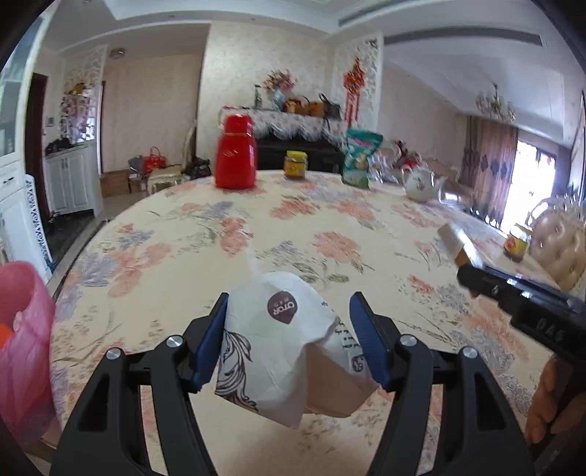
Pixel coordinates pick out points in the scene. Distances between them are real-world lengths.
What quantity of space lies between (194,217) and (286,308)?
0.418 metres

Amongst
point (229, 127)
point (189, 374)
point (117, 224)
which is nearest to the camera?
point (189, 374)

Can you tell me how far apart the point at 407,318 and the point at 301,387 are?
0.700ft

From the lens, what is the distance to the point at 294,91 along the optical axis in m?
2.502

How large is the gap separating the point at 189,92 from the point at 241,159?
3557 mm

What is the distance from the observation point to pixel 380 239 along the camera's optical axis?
1.464ft

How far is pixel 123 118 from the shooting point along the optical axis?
8.530 ft

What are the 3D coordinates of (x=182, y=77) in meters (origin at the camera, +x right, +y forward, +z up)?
(-1.846, 2.716, 2.741)

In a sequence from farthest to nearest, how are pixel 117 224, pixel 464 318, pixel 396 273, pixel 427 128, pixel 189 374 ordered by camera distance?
pixel 427 128 → pixel 117 224 → pixel 396 273 → pixel 464 318 → pixel 189 374

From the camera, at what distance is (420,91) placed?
3.233 metres

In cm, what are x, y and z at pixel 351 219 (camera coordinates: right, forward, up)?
(14.2, 53.2, 5.2)

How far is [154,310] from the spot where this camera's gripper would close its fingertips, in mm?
177

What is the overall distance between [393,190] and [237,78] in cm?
240.1

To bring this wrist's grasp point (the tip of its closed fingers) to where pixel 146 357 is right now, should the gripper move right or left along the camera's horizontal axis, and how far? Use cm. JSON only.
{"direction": "left", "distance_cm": 5.7}

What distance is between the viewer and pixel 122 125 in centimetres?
265.3

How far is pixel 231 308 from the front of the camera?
100mm

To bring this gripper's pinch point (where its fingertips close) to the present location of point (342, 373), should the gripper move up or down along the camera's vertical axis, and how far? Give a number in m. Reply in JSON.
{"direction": "down", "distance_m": 0.024}

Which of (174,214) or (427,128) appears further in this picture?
(427,128)

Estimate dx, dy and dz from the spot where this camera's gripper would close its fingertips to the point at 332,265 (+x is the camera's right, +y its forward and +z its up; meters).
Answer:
(0.061, 0.208, -0.003)

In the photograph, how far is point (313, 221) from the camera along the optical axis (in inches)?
19.53

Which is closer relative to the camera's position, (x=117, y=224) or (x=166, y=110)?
(x=117, y=224)

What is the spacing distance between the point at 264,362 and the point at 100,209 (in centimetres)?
350.3

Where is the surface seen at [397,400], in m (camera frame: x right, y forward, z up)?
(0.032, 0.050, -0.048)

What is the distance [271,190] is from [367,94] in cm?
233.7

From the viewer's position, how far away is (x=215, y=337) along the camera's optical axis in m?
0.087

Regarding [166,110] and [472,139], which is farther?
[472,139]

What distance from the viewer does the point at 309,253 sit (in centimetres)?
36.3
